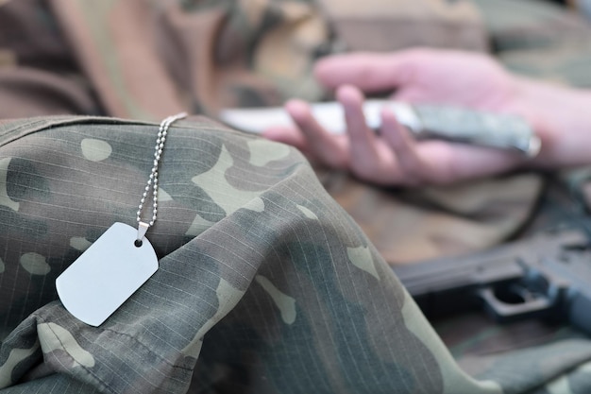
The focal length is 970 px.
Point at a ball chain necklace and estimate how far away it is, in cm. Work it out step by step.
Pixel: (114, 258)
Opposite edges: (82, 320), (186, 114)
Span in the image = sqrt((186 - 82)**2 + (320 - 114)**2) = 231 px
True span ~ 10.2 cm
Depth = focal length * true span / span in the image = 970 * 10.2 / 231 = 42.8 cm
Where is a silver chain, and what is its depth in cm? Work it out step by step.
Pixel: (155, 175)
Opposite edges: (139, 239), (169, 116)
Span in the image = sqrt((169 - 139)**2 + (239 - 116)**2) = 127 px
True span ~ 5.9 cm
Depth = focal length * true span / span in the image = 970 * 5.9 / 127 = 45.1 cm
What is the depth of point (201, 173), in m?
0.449
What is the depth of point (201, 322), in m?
0.422
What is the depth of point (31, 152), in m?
0.426
